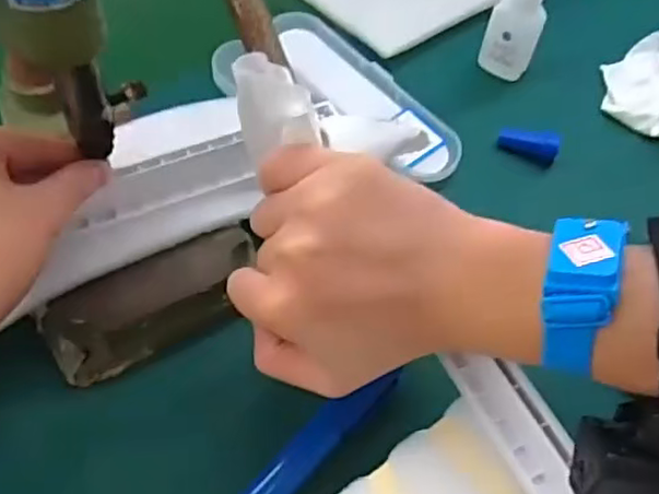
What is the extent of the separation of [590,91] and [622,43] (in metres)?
0.06

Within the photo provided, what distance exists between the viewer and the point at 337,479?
0.32 metres

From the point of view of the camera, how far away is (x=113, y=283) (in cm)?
37.5

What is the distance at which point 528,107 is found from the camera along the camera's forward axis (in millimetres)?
542

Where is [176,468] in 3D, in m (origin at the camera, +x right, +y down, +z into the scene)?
(-0.081, 0.117, 0.364)

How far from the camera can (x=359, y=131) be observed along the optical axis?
33.5 centimetres

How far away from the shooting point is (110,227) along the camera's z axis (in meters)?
0.38

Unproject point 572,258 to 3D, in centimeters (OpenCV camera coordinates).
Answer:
(9.0, 0.5, 26.7)

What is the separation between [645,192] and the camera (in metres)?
0.51

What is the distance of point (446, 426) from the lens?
33.3 cm

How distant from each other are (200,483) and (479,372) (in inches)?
6.10

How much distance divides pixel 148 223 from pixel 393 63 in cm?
24.4

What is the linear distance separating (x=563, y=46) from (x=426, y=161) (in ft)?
0.54

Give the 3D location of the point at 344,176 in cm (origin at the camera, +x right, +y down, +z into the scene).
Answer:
(0.6, -2.7, 29.1)

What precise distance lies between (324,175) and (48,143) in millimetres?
143

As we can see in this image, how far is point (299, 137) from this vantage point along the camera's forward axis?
312mm

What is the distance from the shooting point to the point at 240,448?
371mm
